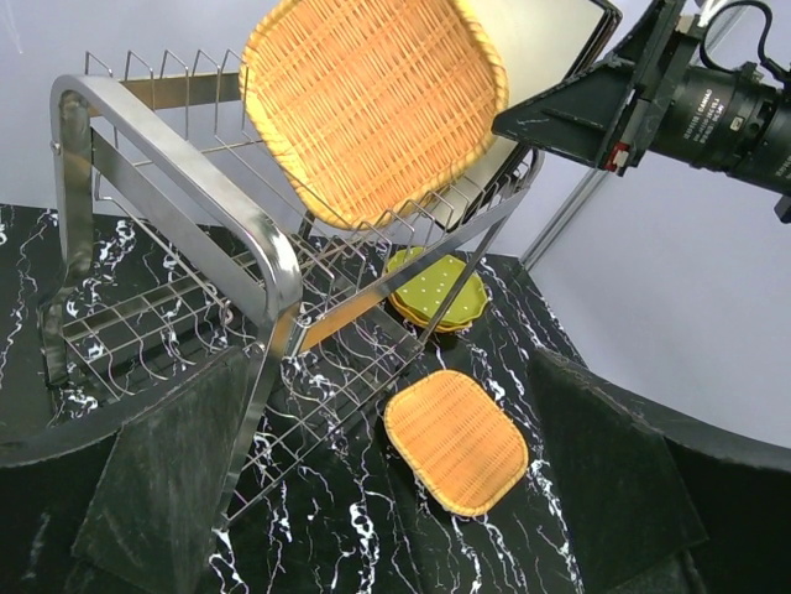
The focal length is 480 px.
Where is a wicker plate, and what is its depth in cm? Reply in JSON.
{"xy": [449, 430], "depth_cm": 69.9}
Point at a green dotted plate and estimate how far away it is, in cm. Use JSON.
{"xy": [424, 293], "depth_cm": 88.4}
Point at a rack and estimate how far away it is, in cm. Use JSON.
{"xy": [161, 145], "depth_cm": 24.5}
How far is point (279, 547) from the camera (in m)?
0.53
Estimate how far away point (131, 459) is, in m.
0.08
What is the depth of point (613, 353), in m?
0.96
